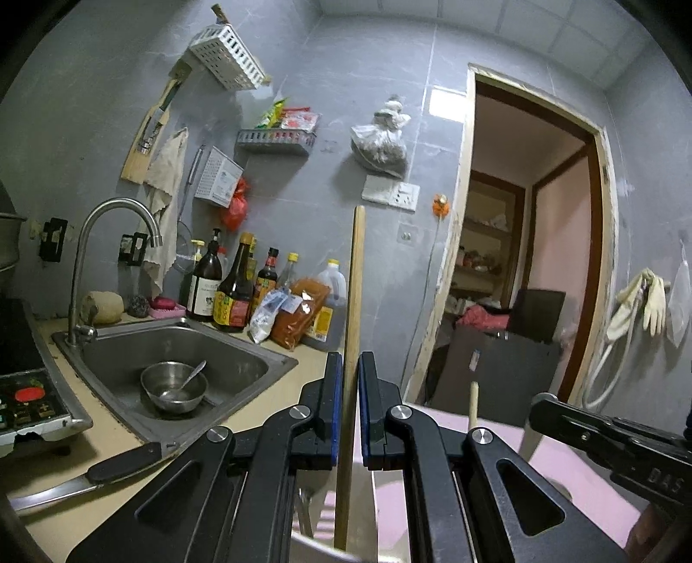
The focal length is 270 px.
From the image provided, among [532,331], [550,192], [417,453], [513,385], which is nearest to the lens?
[417,453]

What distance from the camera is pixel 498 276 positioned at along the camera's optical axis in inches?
75.42

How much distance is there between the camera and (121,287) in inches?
18.77

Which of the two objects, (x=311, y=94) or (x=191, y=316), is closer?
(x=191, y=316)

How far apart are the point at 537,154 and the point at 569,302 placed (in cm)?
131.7

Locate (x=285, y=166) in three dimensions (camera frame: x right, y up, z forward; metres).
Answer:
(-0.215, 0.438, 0.833)

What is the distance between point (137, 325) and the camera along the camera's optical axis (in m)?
0.455

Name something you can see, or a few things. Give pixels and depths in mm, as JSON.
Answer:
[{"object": "long pale wooden utensil handle", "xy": [353, 303], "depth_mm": 137}]

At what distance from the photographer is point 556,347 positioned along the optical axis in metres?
1.037

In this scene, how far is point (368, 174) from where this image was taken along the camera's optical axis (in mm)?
783

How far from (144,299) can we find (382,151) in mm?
767

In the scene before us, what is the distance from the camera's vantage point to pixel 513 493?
4.7cm

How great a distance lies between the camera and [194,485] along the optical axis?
0.163 feet

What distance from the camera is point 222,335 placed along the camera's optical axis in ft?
2.010

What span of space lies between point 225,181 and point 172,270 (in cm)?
30.6

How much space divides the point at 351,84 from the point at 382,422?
43.46 inches

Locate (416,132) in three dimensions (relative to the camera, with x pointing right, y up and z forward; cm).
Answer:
(23.3, 54.3, 76.5)

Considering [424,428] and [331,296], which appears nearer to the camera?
[424,428]
